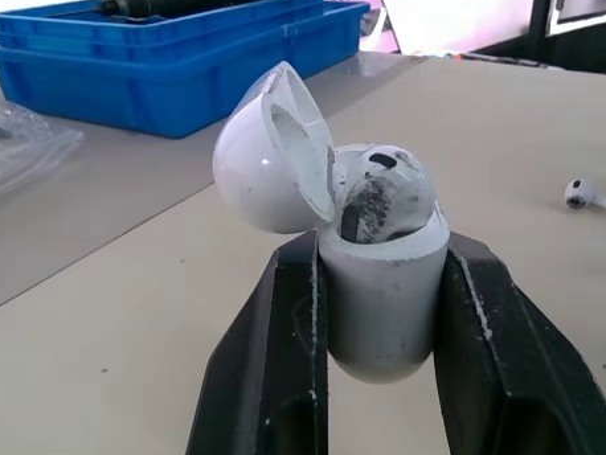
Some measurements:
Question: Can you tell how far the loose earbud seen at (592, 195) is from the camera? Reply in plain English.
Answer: Relative to the camera, the loose earbud seen at (592, 195) sits at a depth of 277 mm.

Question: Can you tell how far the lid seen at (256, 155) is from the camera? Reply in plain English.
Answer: Relative to the camera, the lid seen at (256, 155) sits at a depth of 67 mm.

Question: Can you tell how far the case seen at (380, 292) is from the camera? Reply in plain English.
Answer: Relative to the camera, the case seen at (380, 292) sits at a depth of 73 mm.

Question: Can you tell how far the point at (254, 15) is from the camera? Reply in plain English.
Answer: Relative to the camera, the point at (254, 15) sits at a depth of 462 mm.

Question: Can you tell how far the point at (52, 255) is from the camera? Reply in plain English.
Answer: Relative to the camera, the point at (52, 255) sits at a depth of 268 mm.

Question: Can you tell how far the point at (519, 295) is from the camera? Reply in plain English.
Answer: Relative to the camera, the point at (519, 295) sits at a depth of 69 mm.

